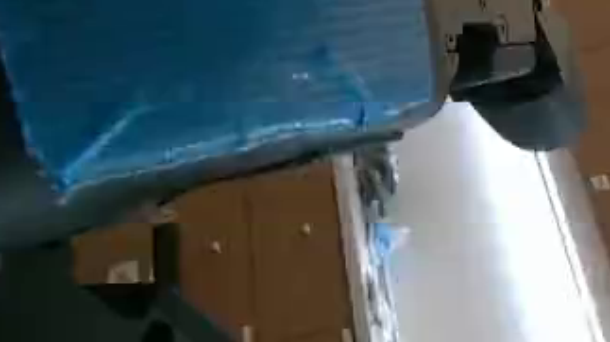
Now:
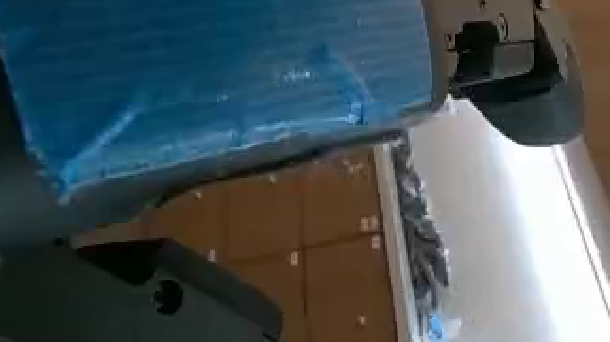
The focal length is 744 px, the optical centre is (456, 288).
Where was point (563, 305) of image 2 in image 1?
[512, 214]
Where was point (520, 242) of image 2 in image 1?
[469, 150]
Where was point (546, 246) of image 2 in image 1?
[495, 154]
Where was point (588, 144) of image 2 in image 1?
hidden
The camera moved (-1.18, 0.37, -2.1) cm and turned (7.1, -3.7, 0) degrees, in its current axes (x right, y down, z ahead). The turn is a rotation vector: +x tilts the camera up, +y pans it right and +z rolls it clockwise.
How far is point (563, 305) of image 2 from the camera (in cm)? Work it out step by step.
In image 1: (512, 214)
Lens distortion: small
Without the rotation = (512, 214) rotated by (-7.1, 3.7, 0) degrees = (560, 306)
Shift in x = 560 − 563 = -3 px, too small to triangulate
Estimated depth ≈ 209.1 cm
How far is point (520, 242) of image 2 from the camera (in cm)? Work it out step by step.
In image 1: (469, 150)
Lens distortion: small
Without the rotation = (469, 150) rotated by (-7.1, 3.7, 0) degrees = (517, 243)
Shift in x = 517 − 520 = -3 px, too small to triangulate
Estimated depth ≈ 220.2 cm
